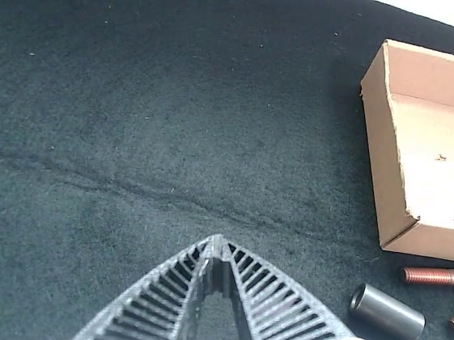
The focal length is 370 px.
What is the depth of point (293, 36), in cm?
28.5
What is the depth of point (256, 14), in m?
0.287
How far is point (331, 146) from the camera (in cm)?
23.4
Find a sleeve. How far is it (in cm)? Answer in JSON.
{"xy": [388, 311], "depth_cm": 16.6}
